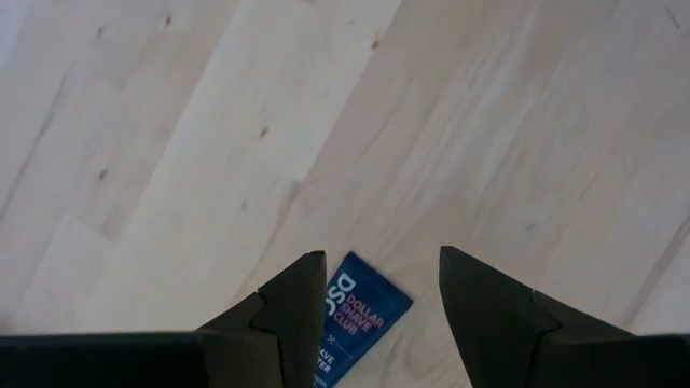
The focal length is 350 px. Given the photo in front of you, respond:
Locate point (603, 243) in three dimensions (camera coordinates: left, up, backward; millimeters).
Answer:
(-134, -24, -182)

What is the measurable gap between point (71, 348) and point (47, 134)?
0.276 metres

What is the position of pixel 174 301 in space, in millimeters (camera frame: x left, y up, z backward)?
(111, -66, -221)

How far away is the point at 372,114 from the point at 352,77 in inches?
1.01

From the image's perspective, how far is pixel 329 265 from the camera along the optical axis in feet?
0.673

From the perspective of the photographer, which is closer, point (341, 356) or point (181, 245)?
point (341, 356)

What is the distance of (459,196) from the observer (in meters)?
0.194

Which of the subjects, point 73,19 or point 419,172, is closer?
point 419,172

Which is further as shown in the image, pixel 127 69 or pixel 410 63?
pixel 127 69

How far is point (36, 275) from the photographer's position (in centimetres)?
23.9

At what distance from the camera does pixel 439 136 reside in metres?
0.196

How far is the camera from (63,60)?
237 mm

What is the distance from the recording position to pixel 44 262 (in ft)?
0.781

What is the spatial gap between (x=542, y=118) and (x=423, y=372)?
0.155 meters

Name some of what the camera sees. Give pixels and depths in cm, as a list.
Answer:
- flat blue sachet (362, 313): 19.9 cm

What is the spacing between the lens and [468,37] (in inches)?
7.64

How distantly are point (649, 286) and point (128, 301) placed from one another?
0.304 meters

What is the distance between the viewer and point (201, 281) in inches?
8.60
